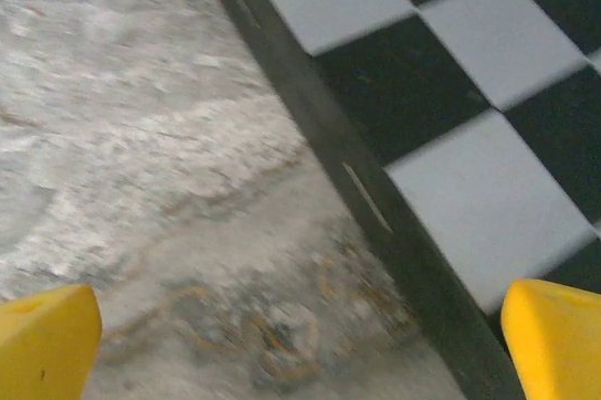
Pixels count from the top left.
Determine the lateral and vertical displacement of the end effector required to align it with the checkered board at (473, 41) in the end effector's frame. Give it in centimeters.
5.3 cm right, then 4.3 cm up

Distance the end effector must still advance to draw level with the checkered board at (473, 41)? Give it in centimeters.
6.3 cm

